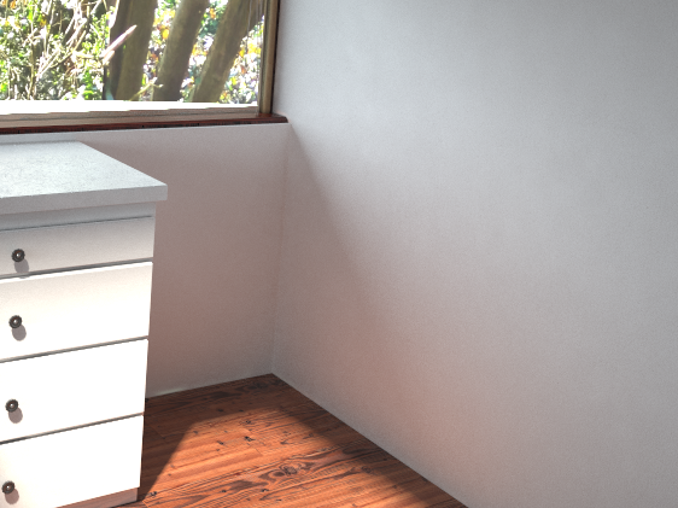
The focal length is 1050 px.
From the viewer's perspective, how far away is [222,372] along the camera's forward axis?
3.73m

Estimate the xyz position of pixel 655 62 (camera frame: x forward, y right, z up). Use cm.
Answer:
(243, 72, 44)

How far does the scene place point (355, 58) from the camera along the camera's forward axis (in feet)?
10.8

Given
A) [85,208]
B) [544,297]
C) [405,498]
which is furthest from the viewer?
[405,498]

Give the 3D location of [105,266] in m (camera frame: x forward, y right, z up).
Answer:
(2.68, -0.59, -0.03)

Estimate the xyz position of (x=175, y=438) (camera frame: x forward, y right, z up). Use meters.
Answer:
(3.32, -0.50, -0.56)

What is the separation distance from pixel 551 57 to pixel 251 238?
1.36 metres

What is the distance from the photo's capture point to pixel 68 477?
2.77 m

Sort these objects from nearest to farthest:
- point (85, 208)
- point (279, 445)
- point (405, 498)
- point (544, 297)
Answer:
point (85, 208) → point (544, 297) → point (405, 498) → point (279, 445)

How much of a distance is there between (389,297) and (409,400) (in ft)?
1.00

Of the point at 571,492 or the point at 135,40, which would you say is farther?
the point at 135,40

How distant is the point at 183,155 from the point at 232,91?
33 centimetres

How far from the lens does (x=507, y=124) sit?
9.24ft

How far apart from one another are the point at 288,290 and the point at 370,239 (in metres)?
0.51

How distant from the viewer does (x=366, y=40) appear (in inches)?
127

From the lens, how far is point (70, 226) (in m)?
2.56

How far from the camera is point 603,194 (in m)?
2.60

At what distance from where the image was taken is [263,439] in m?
3.38

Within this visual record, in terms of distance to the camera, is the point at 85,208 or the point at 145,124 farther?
the point at 145,124

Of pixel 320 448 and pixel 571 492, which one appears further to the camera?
pixel 320 448

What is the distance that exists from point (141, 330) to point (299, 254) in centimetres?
97

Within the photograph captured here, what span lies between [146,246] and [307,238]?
38.3 inches

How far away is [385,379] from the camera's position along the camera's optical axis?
335cm
